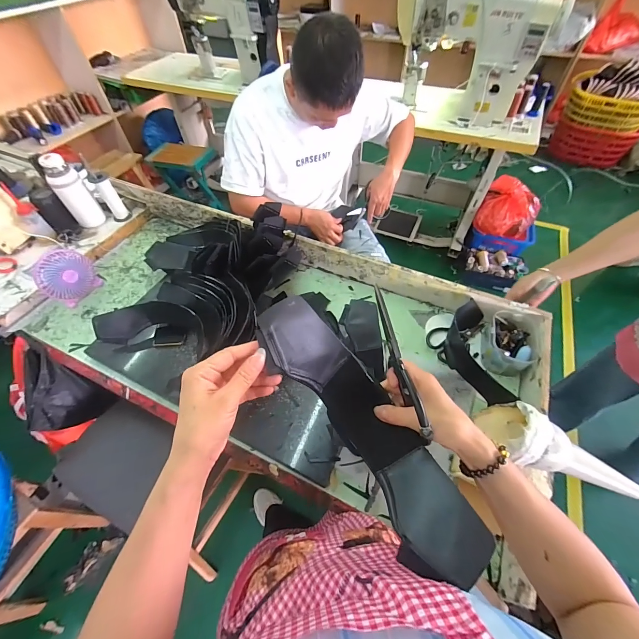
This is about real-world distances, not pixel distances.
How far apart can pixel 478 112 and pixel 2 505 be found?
203.9 centimetres

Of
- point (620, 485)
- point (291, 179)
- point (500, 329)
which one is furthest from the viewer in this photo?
point (291, 179)

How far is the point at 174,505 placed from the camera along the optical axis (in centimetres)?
26.1

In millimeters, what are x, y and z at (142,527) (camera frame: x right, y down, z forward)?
(-151, 177, 260)

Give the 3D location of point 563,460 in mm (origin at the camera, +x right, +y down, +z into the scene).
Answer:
(324, 187, 404)

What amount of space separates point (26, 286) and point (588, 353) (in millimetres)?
2180

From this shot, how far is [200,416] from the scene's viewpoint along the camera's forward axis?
27.2cm

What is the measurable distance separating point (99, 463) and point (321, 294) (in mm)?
709

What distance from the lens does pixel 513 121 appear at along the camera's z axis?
134.7 centimetres

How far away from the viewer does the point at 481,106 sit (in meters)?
1.310

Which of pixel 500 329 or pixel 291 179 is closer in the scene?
pixel 500 329

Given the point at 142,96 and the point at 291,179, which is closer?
the point at 291,179

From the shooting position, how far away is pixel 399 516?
303 mm

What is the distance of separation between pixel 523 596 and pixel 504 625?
0.313 metres

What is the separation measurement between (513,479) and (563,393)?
1.152 m

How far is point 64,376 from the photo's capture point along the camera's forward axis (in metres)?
0.815

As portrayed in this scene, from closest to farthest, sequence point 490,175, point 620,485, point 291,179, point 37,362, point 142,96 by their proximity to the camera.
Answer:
1. point 620,485
2. point 37,362
3. point 291,179
4. point 490,175
5. point 142,96

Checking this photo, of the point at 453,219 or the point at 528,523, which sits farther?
the point at 453,219

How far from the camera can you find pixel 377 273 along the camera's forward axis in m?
0.805

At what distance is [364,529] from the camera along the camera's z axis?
460 mm

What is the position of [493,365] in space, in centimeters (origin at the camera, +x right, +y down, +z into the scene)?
(38.1, 10.1, 66.5)

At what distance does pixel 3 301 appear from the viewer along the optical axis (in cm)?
80.7

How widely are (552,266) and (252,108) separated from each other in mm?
930
